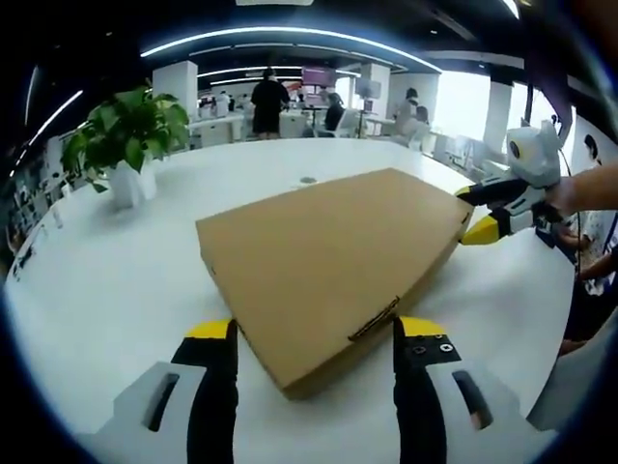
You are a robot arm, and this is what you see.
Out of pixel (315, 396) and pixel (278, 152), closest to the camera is pixel (315, 396).
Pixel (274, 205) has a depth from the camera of 18.1 cm.
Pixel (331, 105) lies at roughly 243.9 cm from the camera.
